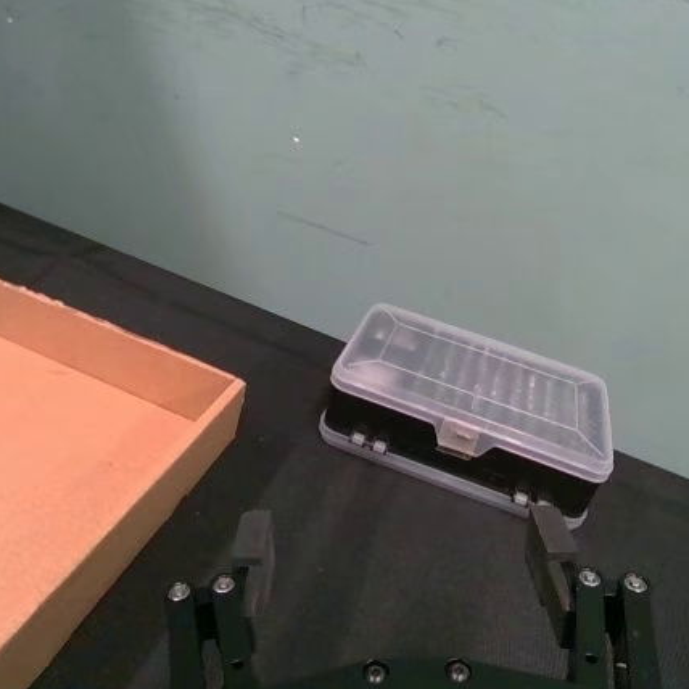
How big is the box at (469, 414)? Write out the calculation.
Physical size ≈ 15.3 cm
Endpoints: (333, 367), (612, 463)
Apparent size = √((612 − 333)² + (463 − 367)²) = 295 px
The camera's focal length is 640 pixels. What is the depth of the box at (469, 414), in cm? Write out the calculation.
Depth = focal length × physical size ÷ apparent size = 640 × 15.3 ÷ 295 = 33.2 cm
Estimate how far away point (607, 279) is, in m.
0.628
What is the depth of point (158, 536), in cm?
28.6
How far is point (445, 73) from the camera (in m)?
0.605
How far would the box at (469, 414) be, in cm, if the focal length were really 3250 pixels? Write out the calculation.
Depth = focal length × physical size ÷ apparent size = 3250 × 15.3 ÷ 295 = 168.6 cm
